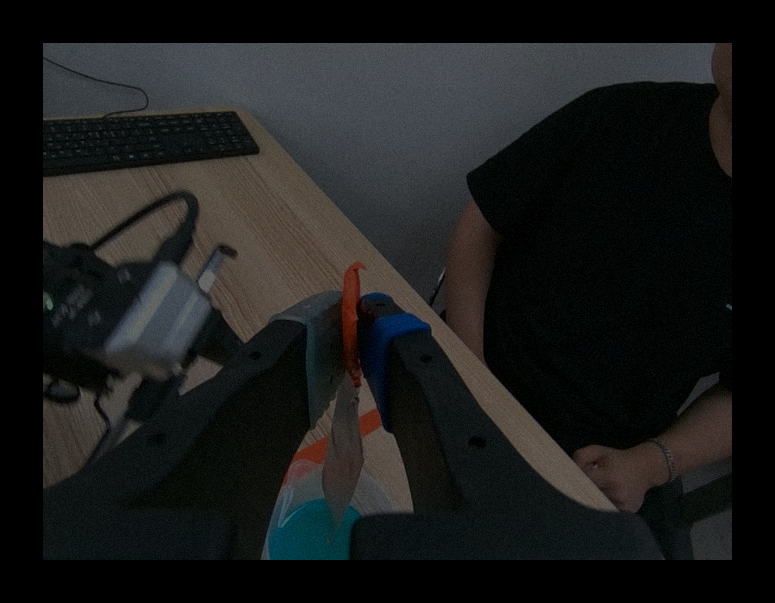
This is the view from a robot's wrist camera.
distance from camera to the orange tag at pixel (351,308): 0.12 meters
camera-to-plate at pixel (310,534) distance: 0.34 meters
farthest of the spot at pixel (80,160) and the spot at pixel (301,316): The spot at pixel (80,160)
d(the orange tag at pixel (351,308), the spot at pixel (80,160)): 0.64 meters
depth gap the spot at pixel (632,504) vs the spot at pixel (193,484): 0.53 meters
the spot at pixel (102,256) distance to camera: 0.49 meters
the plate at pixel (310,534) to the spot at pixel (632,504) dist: 0.49 meters
